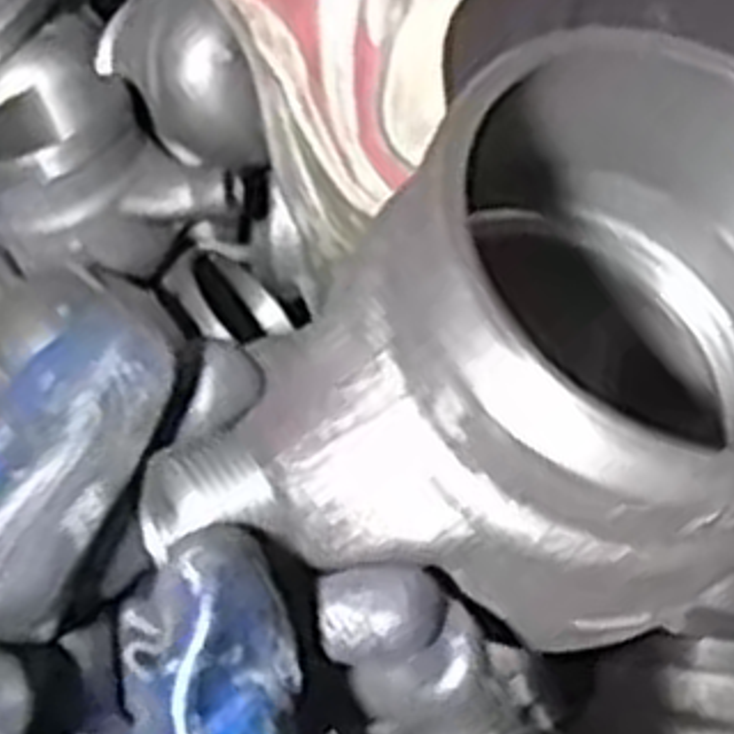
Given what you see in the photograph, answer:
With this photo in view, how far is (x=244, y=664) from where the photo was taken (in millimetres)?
240

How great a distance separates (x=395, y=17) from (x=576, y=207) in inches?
14.60

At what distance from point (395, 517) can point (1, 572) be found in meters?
0.060

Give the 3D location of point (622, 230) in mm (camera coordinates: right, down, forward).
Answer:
(46, -24, 311)

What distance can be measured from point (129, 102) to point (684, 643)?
1.115 feet

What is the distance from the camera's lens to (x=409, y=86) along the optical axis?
0.672m

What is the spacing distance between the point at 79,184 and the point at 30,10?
0.360 ft

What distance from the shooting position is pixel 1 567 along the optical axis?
0.817 feet

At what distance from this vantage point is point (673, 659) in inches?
22.91

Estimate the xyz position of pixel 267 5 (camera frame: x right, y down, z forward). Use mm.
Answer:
(-40, -141, 687)

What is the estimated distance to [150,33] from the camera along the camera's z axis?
2.482 feet

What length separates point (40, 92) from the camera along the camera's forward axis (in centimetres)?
74.8

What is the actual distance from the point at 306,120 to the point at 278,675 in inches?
18.71

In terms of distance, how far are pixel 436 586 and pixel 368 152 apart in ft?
1.455

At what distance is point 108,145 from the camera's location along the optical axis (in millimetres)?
734

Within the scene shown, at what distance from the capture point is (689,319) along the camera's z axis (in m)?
0.309

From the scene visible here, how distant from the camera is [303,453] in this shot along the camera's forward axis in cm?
25.8

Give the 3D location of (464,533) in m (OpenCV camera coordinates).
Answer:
(0.015, 0.025, 0.257)
